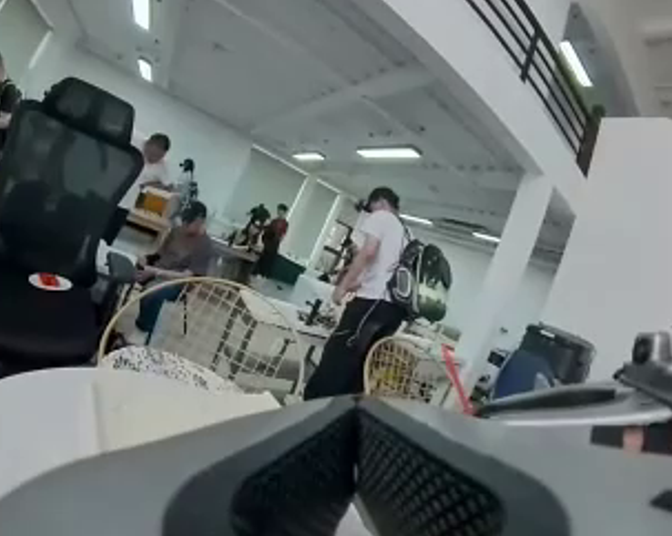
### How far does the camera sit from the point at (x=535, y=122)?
About 2.34 m.

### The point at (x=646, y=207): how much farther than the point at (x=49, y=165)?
About 1.61 m.

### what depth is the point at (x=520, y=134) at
About 2.26 m.

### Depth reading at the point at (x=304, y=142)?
About 5.09 m.

